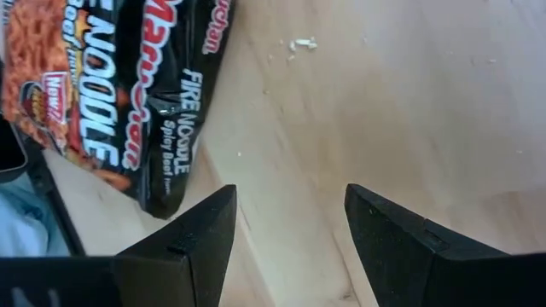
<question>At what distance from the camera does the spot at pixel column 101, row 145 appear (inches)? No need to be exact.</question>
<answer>~5 in</answer>
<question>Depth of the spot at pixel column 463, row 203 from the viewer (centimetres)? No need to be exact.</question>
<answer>~11 cm</answer>
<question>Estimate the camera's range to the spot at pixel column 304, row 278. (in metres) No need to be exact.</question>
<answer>~0.14 m</answer>
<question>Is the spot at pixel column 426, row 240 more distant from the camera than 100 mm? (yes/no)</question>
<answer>no</answer>
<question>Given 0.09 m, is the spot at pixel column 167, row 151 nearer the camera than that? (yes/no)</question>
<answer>no</answer>
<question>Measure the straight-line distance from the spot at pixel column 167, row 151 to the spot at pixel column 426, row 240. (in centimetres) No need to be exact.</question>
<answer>~11 cm</answer>
